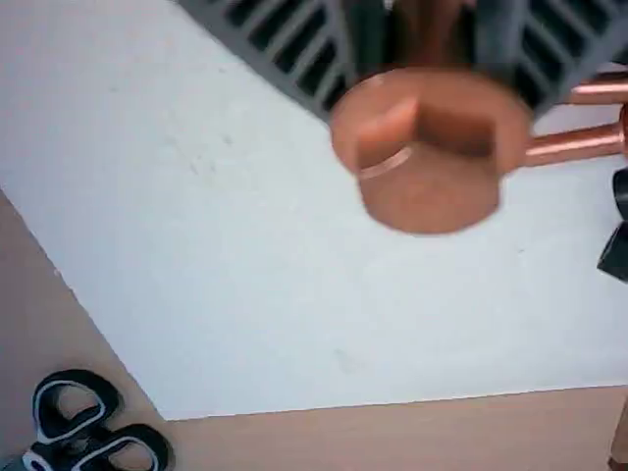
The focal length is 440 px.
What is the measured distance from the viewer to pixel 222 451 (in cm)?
23.6

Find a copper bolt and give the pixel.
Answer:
(429, 147)
